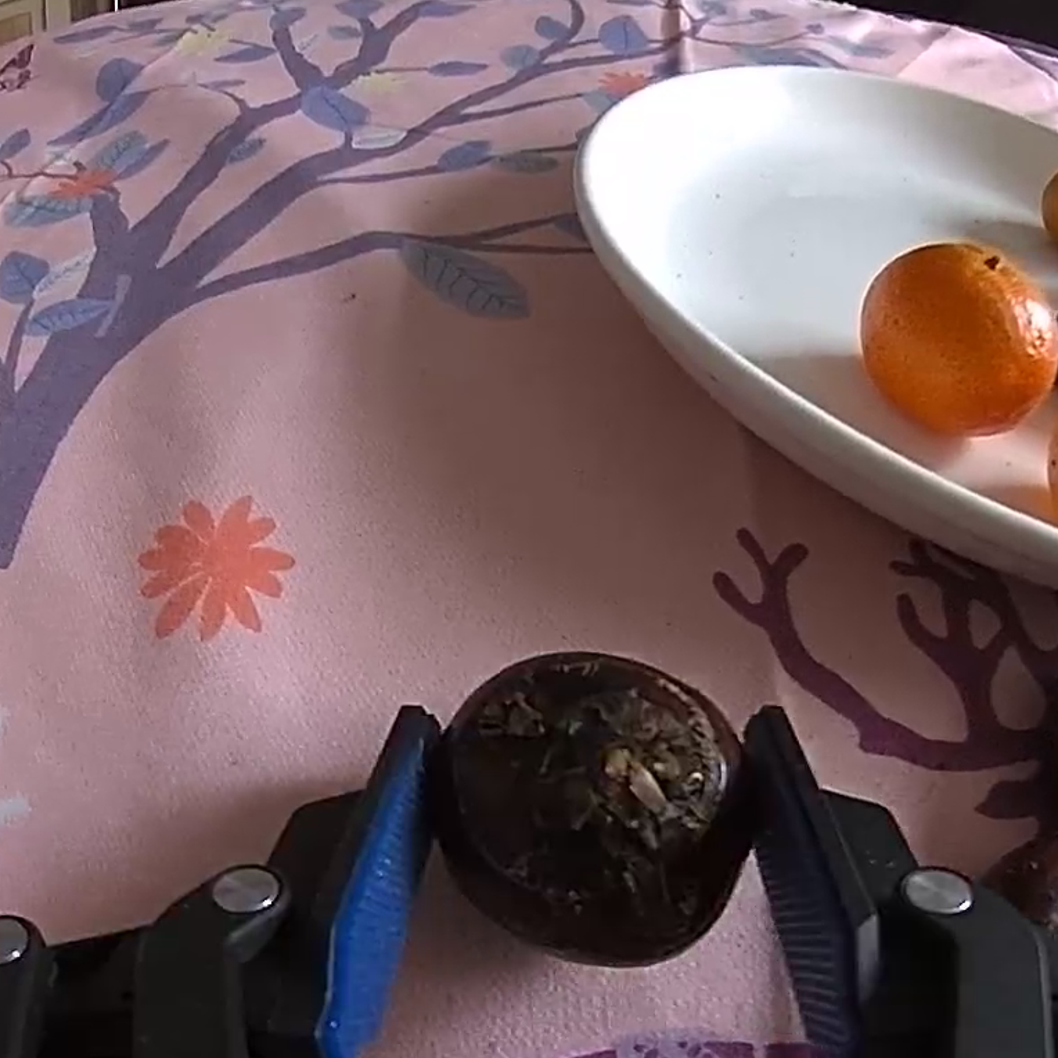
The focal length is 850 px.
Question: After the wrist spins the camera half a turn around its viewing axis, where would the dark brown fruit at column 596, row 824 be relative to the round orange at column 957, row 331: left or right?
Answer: right

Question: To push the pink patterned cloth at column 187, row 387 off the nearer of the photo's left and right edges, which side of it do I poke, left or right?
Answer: right

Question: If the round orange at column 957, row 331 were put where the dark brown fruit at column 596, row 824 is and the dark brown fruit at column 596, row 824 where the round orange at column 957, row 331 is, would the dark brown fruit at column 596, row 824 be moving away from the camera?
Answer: yes

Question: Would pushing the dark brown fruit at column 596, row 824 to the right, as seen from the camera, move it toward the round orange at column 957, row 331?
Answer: yes

